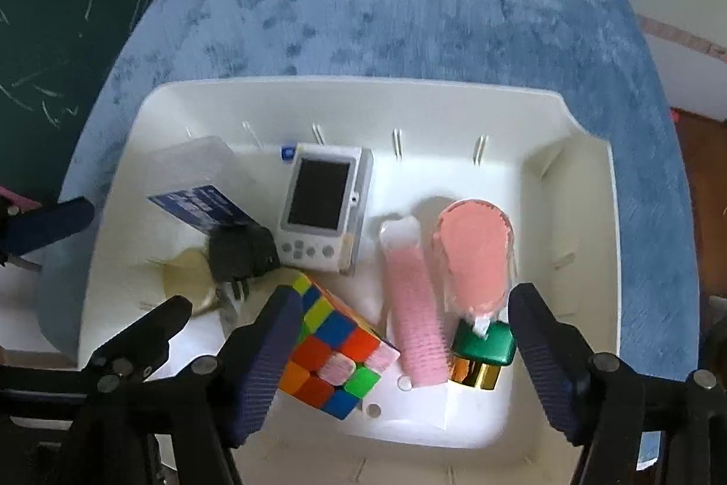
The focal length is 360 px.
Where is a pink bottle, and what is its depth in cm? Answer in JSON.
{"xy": [411, 298], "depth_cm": 19.5}
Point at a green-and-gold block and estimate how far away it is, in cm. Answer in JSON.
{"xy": [481, 354], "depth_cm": 18.2}
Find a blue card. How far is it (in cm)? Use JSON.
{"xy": [204, 209], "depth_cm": 19.9}
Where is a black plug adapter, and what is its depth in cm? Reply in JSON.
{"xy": [241, 250], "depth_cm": 21.0}
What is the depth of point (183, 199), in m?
0.185
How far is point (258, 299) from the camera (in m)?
0.212
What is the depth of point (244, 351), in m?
0.079
